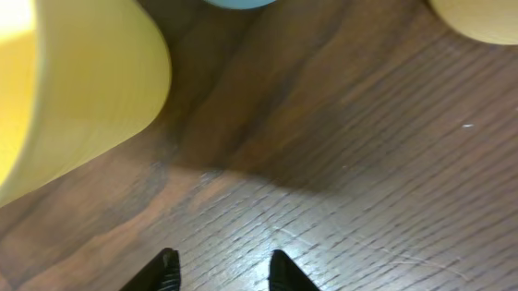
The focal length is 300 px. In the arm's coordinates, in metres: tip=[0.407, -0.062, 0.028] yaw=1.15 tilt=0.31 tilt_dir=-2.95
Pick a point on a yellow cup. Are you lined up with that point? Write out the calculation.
Yellow cup: at (483, 18)
Going straight down, the gripper lands at: (237, 228)
Error right in the image ≈ 0.082 m
Error up in the image ≈ 0.082 m
Image right, in the arm's axes = (cos(yaw), sin(yaw)) = (cos(1.15), sin(1.15)) = (0.408, 0.913)
Image up, in the arm's axes = (-sin(yaw), cos(yaw)) = (-0.913, 0.408)
Move = error right * image right + error up * image up = 0.082 * (0.408, 0.913) + 0.082 * (-0.913, 0.408) = (-0.041, 0.108) m
Goal = tip + move = (0.407, -0.062) + (-0.041, 0.108) = (0.366, 0.046) m
Distance to move = sqrt((-0.041)^2 + 0.108^2) = 0.116 m
Lined up (within 0.02 m)? 0.116 >= 0.02, so no
